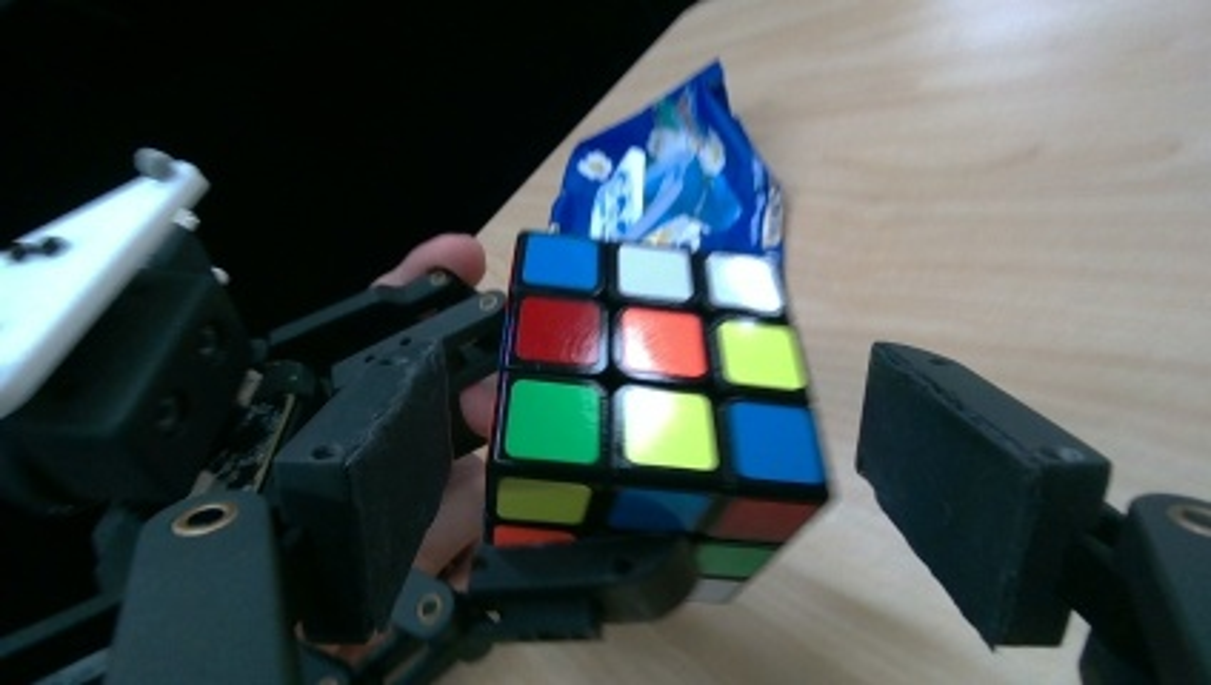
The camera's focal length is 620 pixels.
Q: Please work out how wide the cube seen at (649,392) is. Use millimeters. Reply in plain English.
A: 53 mm wide.
